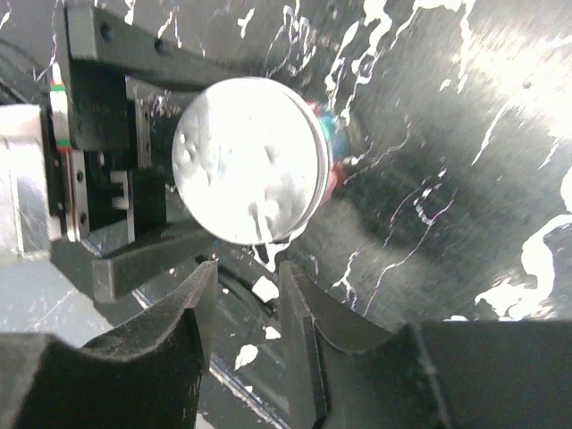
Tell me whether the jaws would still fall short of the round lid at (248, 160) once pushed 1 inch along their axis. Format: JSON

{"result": true}

